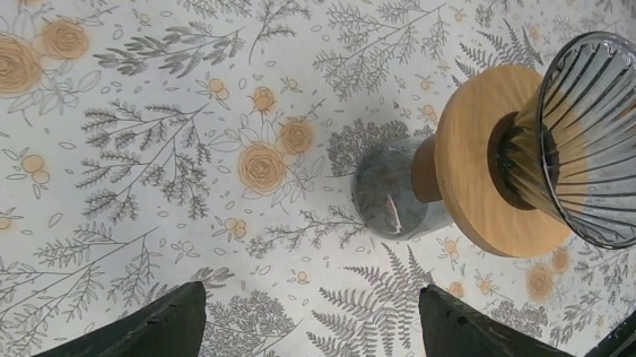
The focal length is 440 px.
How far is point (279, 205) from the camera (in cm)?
35.6
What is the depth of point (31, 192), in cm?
28.6
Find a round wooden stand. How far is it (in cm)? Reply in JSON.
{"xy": [506, 228], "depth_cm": 26.2}
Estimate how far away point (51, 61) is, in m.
0.294
